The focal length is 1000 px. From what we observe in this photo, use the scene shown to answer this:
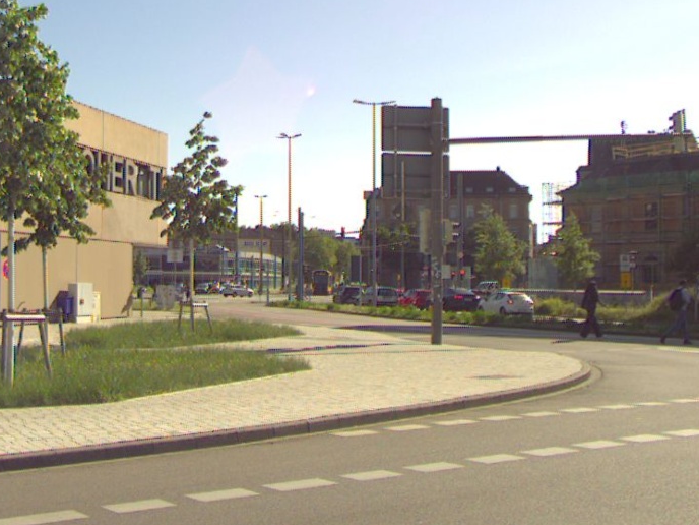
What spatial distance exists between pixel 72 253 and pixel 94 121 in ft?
16.5

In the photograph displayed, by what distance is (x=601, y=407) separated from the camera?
39.7 ft

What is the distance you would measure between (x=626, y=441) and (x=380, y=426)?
2.17 m

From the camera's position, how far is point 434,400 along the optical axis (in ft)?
40.5

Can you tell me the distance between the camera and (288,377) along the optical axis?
1427 cm

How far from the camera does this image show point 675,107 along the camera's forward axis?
3149 cm

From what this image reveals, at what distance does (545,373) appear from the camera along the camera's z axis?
50.9 ft

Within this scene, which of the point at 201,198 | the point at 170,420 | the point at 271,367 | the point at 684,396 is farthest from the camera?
the point at 201,198

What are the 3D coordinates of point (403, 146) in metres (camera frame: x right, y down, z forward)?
(1.35, -2.98, 27.53)

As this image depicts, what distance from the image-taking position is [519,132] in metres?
28.6

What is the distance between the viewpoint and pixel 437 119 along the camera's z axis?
2788 cm

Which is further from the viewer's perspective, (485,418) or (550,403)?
(550,403)

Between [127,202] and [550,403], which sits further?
[127,202]

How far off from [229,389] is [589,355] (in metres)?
10.7

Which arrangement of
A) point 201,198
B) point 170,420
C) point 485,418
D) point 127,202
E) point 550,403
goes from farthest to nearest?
1. point 127,202
2. point 201,198
3. point 550,403
4. point 485,418
5. point 170,420

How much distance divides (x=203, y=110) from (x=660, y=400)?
53.8ft

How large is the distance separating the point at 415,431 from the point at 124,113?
102ft

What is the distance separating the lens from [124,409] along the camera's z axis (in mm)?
10354

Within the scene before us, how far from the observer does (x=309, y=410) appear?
10506 millimetres

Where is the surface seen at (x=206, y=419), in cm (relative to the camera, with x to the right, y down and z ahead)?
(-138, 146, 968)

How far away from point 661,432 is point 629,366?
27.9 feet

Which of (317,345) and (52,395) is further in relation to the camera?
(317,345)

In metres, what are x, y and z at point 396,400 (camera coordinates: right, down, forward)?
(0.49, 1.48, 11.68)
